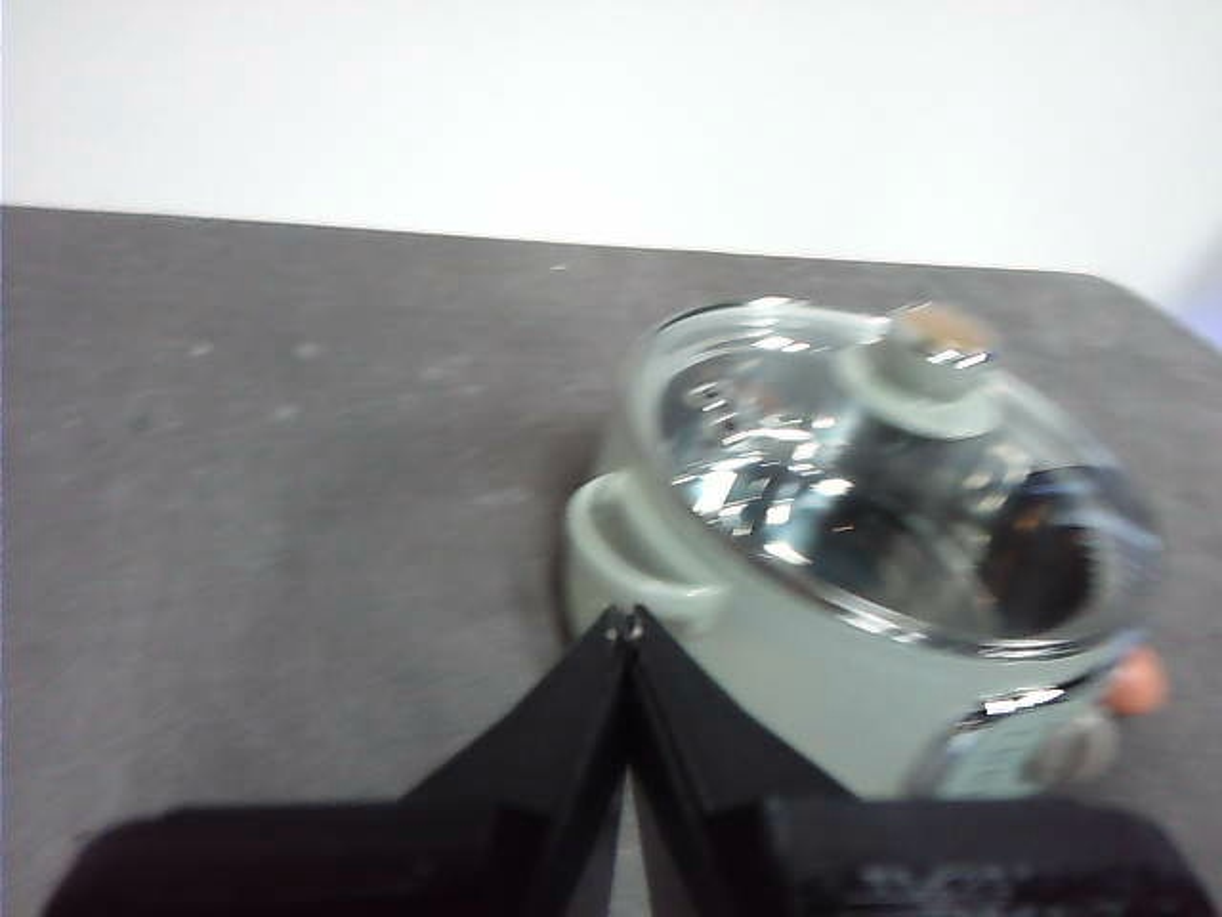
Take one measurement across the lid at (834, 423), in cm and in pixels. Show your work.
True size ≈ 23.0 cm
Endpoints: (671, 323), (1132, 608)
Size in pixels = sqrt((1132 - 671)^2 + (608 - 323)^2) = 542 px
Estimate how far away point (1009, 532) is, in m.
0.44
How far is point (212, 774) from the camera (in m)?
0.34
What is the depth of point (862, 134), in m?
0.83
